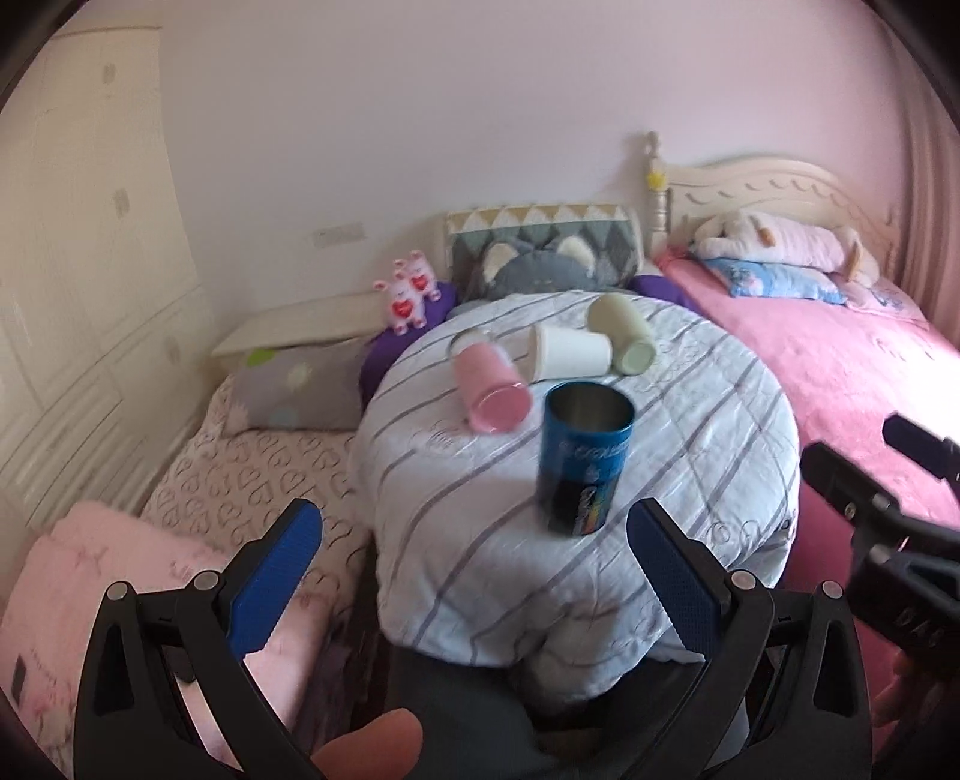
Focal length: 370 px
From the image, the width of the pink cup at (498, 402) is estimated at 64 mm.
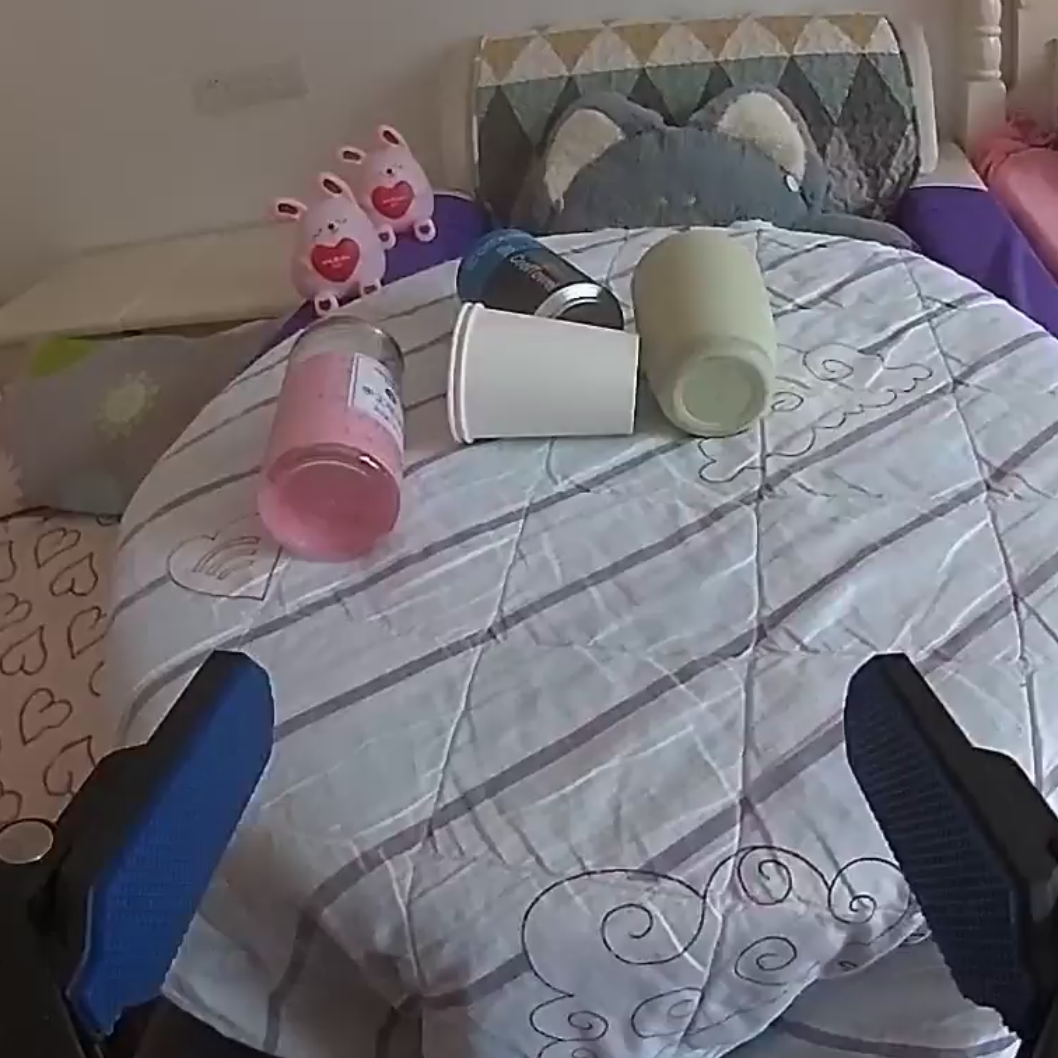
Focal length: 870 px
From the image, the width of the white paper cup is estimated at 59 mm.
